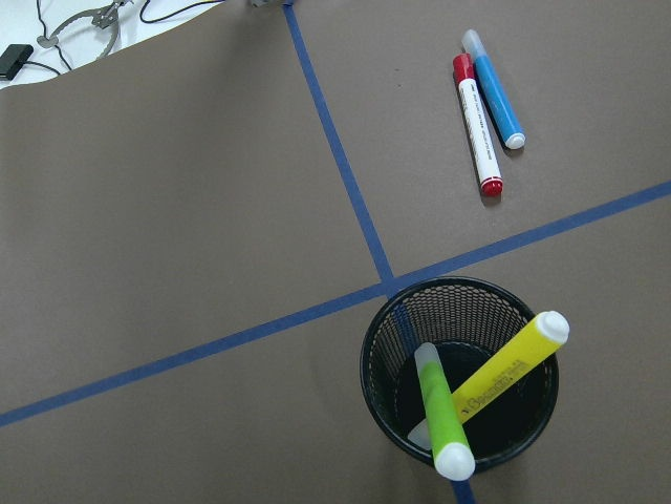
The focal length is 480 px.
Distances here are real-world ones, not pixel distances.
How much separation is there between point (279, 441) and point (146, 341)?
0.454ft

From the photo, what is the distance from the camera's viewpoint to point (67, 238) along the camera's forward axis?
0.45 m

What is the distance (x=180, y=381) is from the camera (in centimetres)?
36.1

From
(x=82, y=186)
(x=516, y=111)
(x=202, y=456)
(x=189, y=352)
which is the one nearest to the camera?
(x=202, y=456)

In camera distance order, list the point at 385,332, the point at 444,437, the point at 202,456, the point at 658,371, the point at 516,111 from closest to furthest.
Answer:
1. the point at 444,437
2. the point at 385,332
3. the point at 658,371
4. the point at 202,456
5. the point at 516,111

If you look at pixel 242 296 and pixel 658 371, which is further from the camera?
pixel 242 296

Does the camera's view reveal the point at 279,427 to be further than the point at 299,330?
No

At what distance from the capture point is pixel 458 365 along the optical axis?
0.32 m

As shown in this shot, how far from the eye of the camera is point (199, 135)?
1.565ft

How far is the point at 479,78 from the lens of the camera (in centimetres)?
42.0

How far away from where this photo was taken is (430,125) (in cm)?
41.8

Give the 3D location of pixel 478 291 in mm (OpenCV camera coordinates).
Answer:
(73, 21, 249)

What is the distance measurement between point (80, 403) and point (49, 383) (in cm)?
3.6

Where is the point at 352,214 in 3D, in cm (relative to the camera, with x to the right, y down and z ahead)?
(1.4, -2.9, 39.4)

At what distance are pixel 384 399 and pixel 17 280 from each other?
0.37m

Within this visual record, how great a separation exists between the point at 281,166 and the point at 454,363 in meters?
0.23

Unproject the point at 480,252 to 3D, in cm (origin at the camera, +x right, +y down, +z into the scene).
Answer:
(10.6, 0.2, 35.4)

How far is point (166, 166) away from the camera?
46.8cm

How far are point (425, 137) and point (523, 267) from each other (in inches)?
5.60

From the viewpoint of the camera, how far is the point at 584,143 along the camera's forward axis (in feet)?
1.23

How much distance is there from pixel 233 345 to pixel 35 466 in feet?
0.56

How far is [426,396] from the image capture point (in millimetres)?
249
